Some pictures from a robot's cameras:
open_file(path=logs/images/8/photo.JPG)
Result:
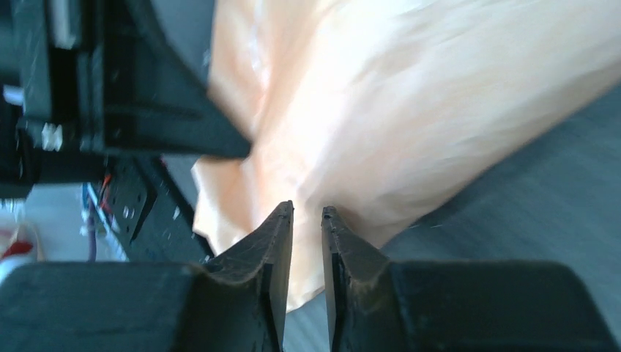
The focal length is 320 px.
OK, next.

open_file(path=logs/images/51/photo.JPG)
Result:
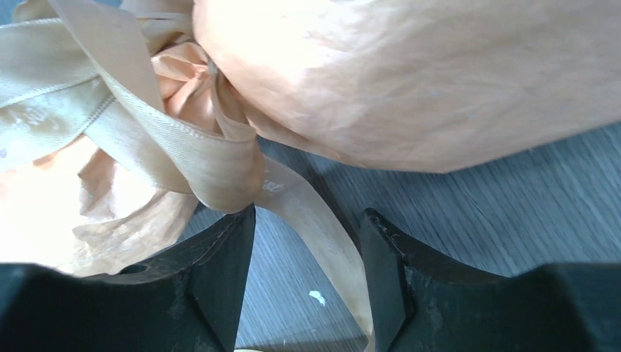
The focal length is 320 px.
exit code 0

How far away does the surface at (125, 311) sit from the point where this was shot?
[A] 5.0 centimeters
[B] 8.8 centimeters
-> [A]
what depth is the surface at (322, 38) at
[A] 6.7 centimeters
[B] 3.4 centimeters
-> [A]
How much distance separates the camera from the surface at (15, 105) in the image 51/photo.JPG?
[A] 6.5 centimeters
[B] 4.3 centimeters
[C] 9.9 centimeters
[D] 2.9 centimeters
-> [C]
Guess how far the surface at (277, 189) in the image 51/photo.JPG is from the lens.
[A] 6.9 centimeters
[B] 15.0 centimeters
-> [B]
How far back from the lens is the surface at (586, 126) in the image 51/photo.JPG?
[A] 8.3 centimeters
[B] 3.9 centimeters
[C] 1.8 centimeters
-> [A]
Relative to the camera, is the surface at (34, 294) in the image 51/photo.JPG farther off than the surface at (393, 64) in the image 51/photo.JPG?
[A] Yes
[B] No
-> [B]
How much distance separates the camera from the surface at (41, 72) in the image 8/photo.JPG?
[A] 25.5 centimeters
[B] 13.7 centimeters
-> [B]
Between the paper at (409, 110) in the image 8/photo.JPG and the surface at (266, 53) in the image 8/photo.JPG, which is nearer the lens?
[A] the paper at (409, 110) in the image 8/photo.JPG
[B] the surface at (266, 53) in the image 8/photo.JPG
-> [A]
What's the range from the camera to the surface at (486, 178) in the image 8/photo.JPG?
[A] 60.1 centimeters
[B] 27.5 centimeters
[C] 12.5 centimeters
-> [C]
